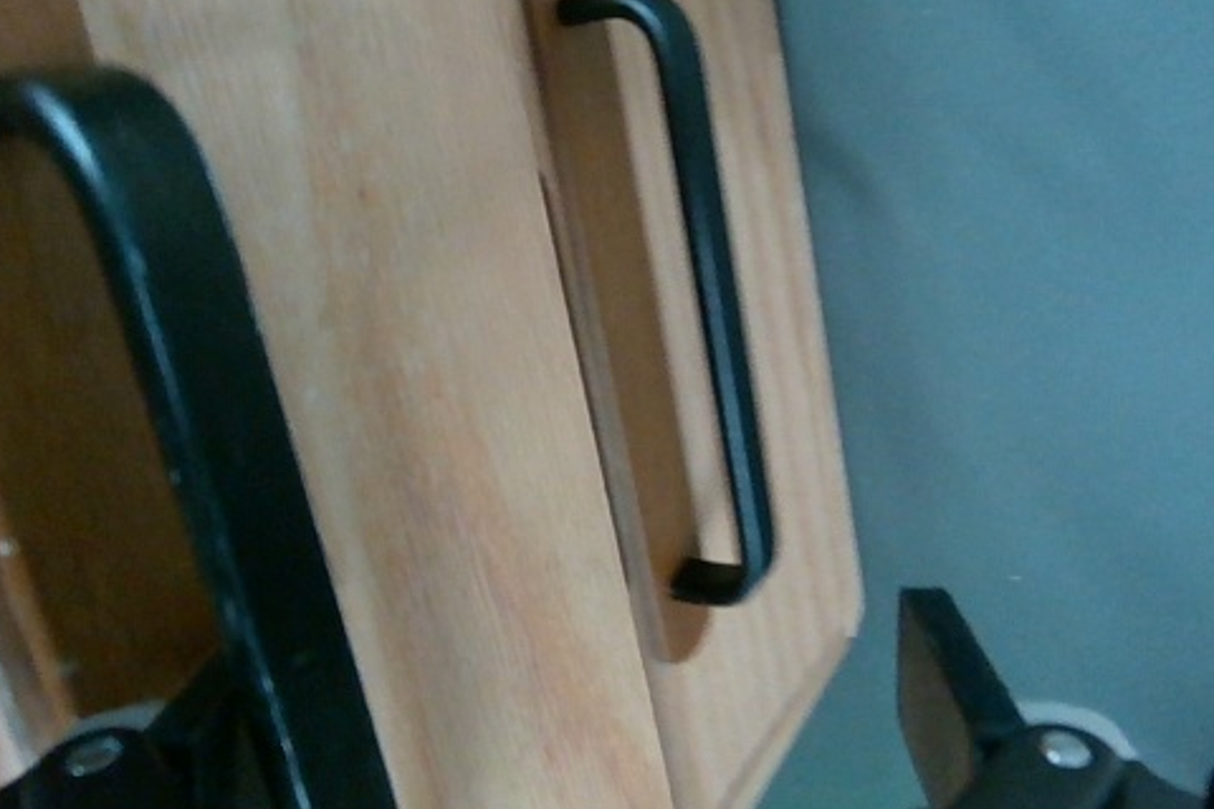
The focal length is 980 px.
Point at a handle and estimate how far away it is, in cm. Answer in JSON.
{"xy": [125, 147], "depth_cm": 9.7}
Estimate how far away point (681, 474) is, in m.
0.28
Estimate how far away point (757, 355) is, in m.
0.34
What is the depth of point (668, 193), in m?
0.28
